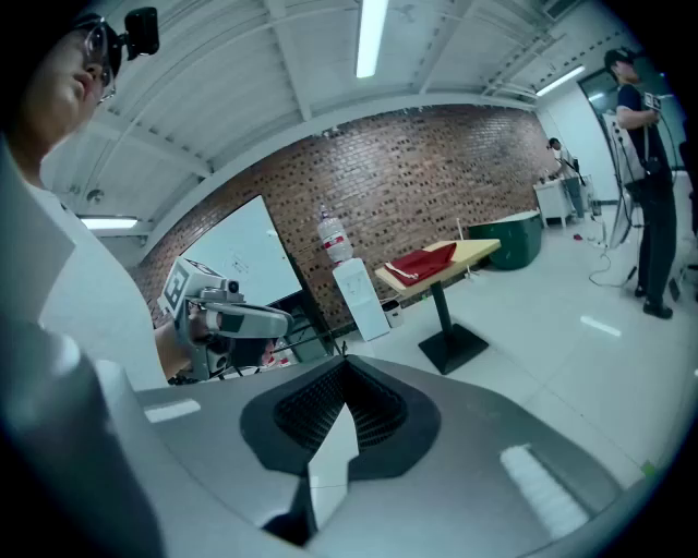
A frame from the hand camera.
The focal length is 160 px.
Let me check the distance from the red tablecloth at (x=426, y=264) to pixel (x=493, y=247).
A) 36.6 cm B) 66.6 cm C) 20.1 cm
A
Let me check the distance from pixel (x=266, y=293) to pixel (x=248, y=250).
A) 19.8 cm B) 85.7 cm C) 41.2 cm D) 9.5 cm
C
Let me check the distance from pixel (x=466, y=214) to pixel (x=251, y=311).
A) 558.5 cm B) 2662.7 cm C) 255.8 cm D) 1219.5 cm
C
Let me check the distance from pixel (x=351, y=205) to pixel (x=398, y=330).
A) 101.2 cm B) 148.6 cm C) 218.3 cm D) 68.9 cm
B
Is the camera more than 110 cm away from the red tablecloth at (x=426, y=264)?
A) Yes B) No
B
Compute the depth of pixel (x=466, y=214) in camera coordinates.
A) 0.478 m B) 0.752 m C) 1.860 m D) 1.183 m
C
